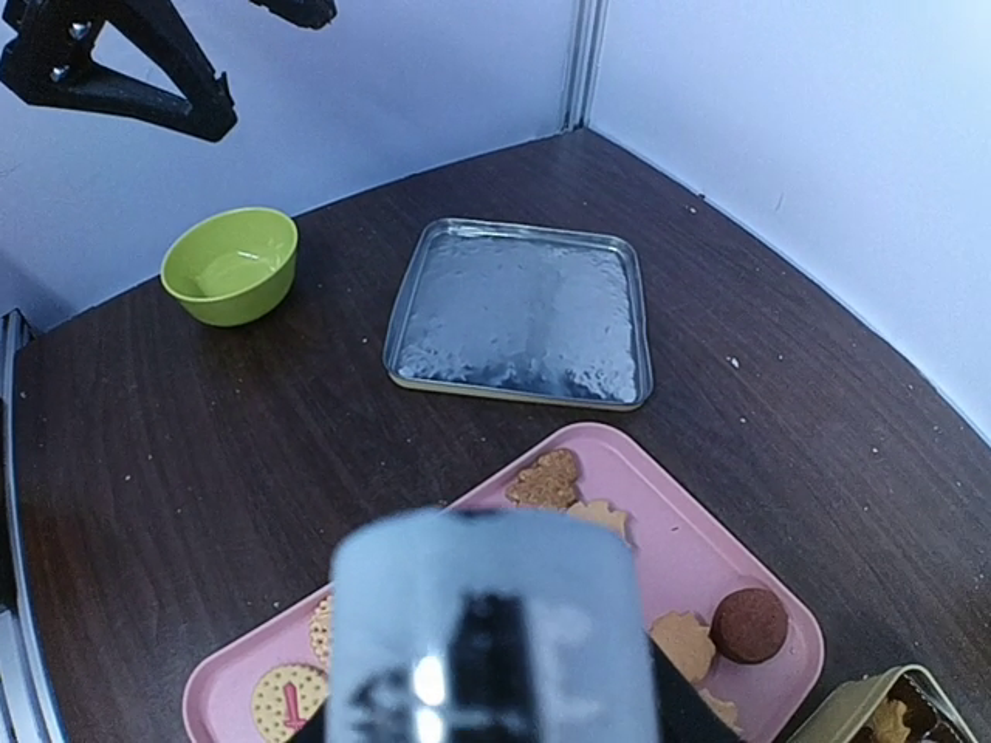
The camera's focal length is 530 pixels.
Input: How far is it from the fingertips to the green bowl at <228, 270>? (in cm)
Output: 40.4 cm
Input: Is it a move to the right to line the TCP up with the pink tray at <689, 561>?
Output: yes
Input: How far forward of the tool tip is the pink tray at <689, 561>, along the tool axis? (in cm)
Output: 14.9 cm
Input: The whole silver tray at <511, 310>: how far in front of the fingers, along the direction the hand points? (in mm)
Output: 321 mm
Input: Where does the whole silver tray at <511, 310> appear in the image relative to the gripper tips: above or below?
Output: above
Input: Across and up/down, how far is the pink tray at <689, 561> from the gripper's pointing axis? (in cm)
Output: 10.7 cm right, then 12.8 cm down
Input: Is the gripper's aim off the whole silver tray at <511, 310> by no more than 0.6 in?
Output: no
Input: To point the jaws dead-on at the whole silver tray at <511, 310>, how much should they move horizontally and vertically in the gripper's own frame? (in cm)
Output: 0.4 cm right, then 3.3 cm down
